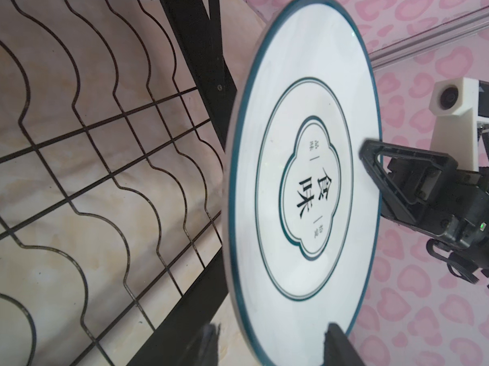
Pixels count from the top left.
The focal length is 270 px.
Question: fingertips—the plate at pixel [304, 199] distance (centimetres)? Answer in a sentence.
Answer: The plate at pixel [304, 199] lies roughly 8 cm from the fingertips.

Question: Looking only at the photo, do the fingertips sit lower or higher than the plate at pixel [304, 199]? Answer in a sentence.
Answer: In the photo, the fingertips appear lower than the plate at pixel [304, 199].

